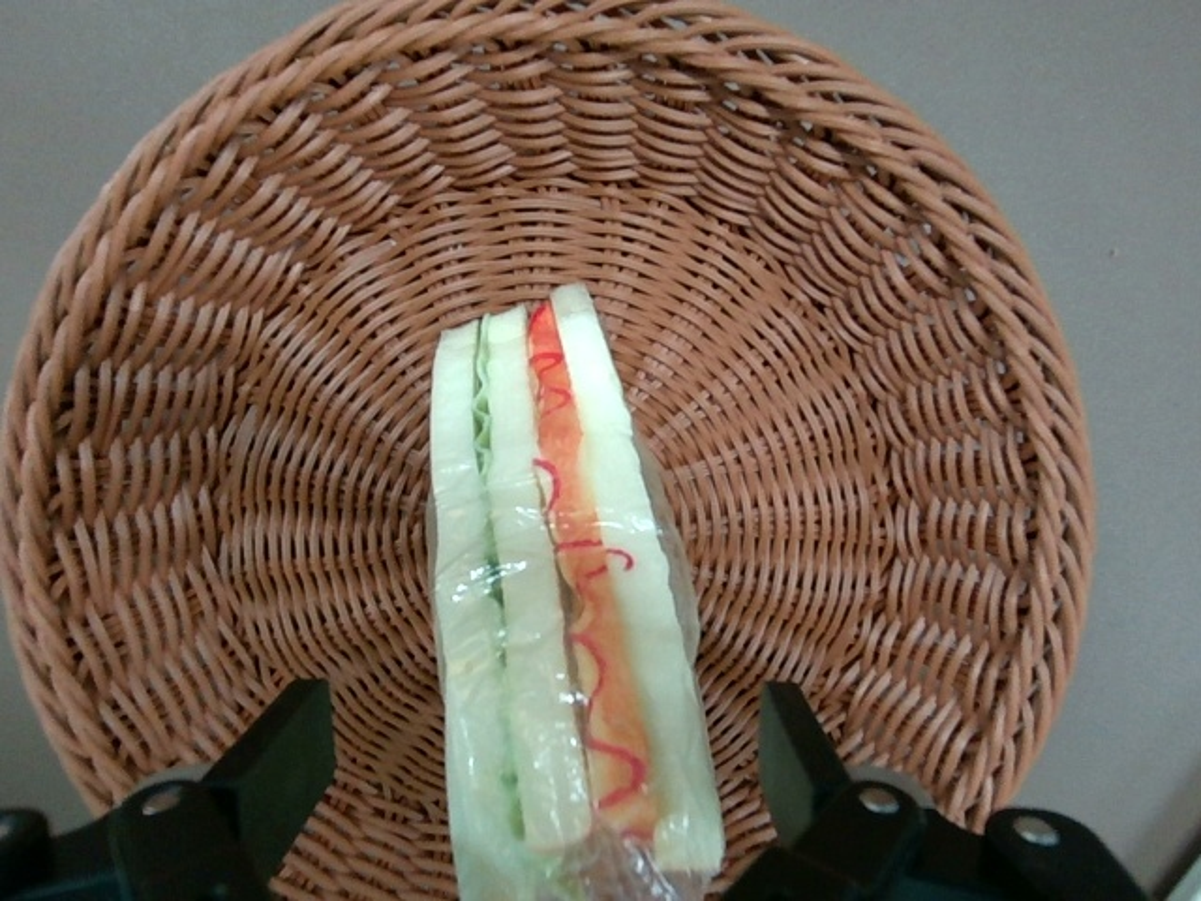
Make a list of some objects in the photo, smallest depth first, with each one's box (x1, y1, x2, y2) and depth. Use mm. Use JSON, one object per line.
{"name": "wrapped sandwich", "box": [430, 285, 724, 901], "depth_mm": 132}
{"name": "brown wicker basket", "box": [0, 0, 1092, 897], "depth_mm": 232}

